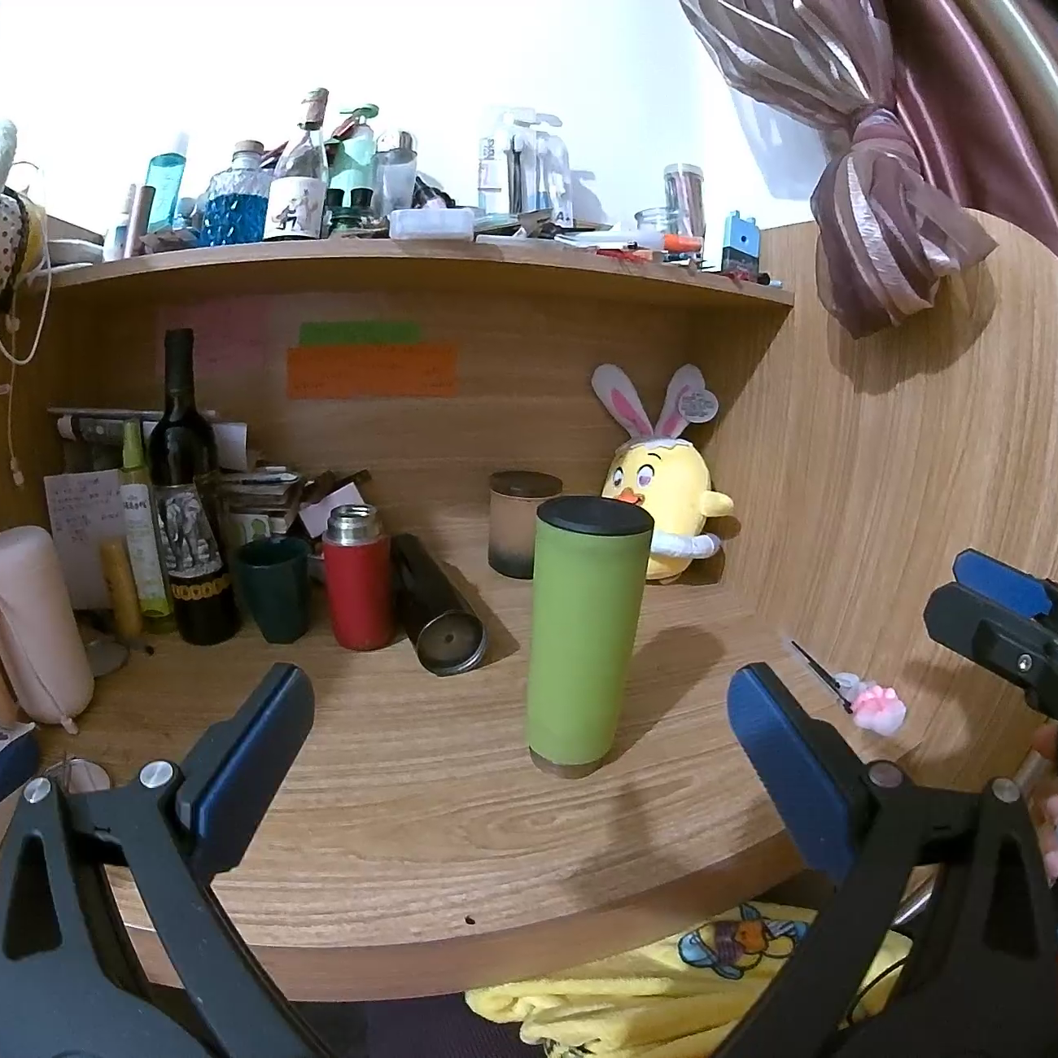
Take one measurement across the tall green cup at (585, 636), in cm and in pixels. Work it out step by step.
Physical size ≈ 6.1 cm
Edges: (531, 626), (633, 646)
Size in the image = √((633 − 531)² + (646 − 626)²) = 104 px
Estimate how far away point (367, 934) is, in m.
0.180
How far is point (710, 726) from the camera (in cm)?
35.6
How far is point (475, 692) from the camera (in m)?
0.393
